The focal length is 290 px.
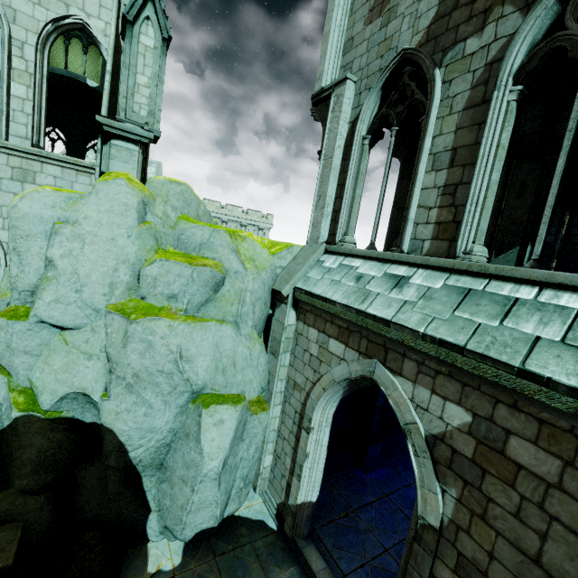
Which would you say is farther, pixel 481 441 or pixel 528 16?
pixel 528 16

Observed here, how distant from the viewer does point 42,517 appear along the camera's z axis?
6242 mm

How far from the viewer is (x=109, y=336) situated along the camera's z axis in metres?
5.99

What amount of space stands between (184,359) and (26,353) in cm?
364

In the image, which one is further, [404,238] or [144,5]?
[144,5]

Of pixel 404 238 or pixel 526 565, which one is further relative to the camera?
pixel 404 238

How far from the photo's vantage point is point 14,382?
6.32 meters

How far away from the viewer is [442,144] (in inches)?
216

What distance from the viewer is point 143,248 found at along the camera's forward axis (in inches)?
263

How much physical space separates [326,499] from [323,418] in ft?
12.2

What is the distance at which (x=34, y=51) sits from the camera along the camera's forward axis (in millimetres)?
9250

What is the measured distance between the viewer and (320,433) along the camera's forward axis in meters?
6.92

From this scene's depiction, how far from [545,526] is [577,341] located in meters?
2.17

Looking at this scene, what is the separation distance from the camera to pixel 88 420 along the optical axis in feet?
22.2

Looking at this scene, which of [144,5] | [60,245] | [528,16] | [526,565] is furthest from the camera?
[144,5]

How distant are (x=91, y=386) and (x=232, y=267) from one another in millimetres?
3979

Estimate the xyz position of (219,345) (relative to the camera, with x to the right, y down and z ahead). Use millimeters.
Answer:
(-1561, 1259, 6445)

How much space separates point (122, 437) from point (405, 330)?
240 inches

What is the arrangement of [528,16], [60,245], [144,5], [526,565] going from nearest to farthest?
[526,565] < [528,16] < [60,245] < [144,5]

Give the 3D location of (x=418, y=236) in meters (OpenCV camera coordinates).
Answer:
(2.59, -1.06, 5.77)

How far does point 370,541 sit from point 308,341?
5529 mm

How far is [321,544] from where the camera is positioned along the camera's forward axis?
7305 millimetres

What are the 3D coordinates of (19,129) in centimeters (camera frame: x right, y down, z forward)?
(-890, -526, 954)
